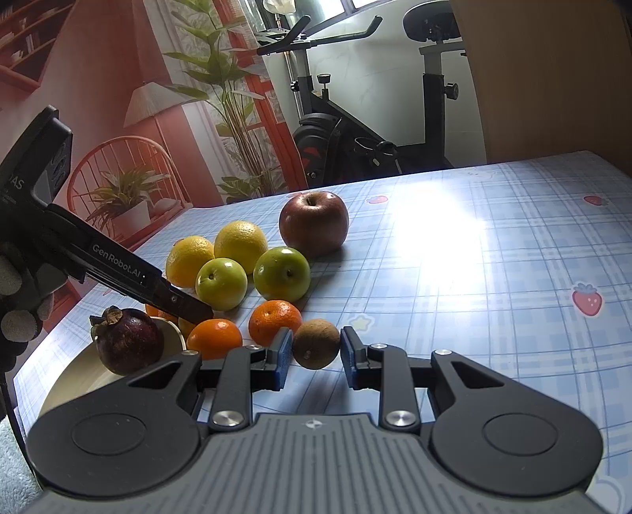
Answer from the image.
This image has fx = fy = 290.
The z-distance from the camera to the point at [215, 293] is 24.4cm.
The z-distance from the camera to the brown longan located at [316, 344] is 13.0cm.
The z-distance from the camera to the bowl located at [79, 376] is 21.7cm.
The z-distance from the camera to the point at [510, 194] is 27.6cm.
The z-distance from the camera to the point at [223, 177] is 106.1cm.
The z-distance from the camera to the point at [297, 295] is 23.1cm.
